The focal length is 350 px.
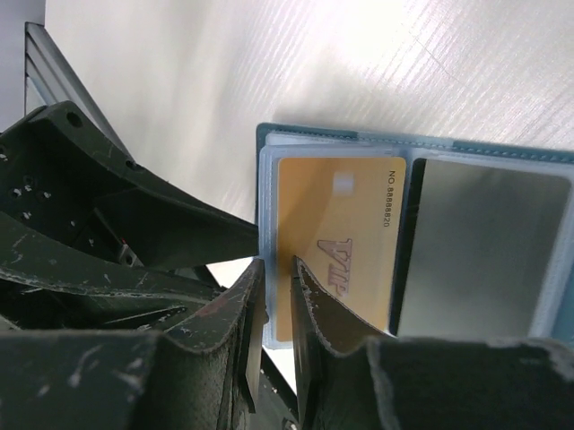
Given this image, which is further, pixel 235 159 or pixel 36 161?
pixel 235 159

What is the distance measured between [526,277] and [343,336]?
3.79 inches

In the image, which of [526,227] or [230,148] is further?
[230,148]

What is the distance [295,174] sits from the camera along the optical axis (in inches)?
5.32

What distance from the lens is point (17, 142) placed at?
0.469 ft

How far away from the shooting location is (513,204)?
0.133 m

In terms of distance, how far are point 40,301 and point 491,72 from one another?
190mm

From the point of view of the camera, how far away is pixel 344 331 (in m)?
0.076

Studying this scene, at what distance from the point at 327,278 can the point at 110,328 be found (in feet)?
0.315

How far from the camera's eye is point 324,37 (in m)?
0.173

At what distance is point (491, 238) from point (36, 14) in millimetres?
571

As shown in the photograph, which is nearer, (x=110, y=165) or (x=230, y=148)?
(x=110, y=165)

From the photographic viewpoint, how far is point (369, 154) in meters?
0.142

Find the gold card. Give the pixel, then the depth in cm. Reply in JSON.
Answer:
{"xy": [336, 224], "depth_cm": 14.6}

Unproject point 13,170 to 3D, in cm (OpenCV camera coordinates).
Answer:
(-11.0, -1.9, 13.9)

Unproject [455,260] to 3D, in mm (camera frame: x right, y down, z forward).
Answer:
(71, 18, 148)

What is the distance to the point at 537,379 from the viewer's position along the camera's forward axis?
32mm

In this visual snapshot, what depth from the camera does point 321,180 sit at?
5.48 inches
